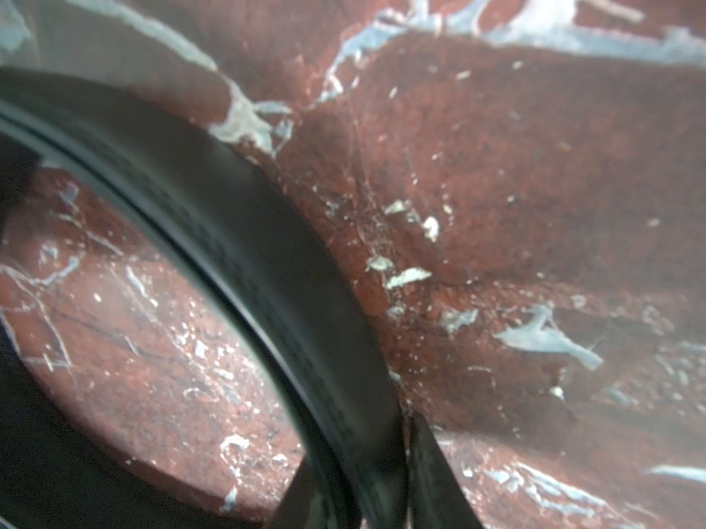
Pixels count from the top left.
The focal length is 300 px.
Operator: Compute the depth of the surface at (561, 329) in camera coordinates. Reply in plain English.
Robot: 0.07 m.
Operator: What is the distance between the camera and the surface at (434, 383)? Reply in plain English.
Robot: Estimated at 0.09 m.
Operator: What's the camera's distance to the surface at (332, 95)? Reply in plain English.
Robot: Roughly 0.07 m from the viewpoint.
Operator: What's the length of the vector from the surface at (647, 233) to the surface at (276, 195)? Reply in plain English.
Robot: Straight line: 0.09 m.
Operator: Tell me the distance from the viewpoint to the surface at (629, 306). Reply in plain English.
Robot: It's about 0.07 m away.
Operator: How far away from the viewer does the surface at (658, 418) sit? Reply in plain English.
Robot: Looks like 0.07 m.
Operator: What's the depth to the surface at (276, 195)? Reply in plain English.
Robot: Somewhere near 0.08 m.
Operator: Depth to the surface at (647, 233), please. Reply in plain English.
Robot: Around 0.06 m.
